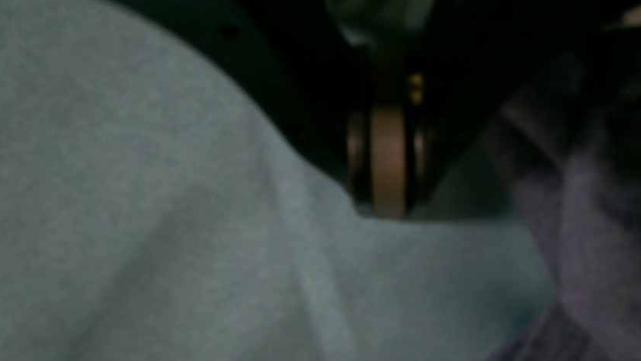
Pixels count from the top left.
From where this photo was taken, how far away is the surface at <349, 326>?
4.9 inches.
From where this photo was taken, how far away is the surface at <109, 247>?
4.5 inches.
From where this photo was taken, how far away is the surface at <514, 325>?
5.0 inches.
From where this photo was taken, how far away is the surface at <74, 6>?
4.2 inches.
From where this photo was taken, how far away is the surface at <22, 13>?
4.1 inches.
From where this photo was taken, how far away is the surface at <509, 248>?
4.9 inches.
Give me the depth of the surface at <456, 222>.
4.8 inches.
